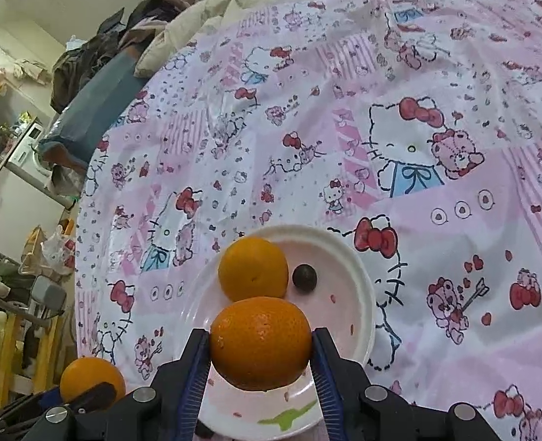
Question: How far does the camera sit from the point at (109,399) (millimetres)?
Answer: 184

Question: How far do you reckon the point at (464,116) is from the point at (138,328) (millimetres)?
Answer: 442

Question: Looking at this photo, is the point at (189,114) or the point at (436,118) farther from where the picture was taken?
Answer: point at (189,114)

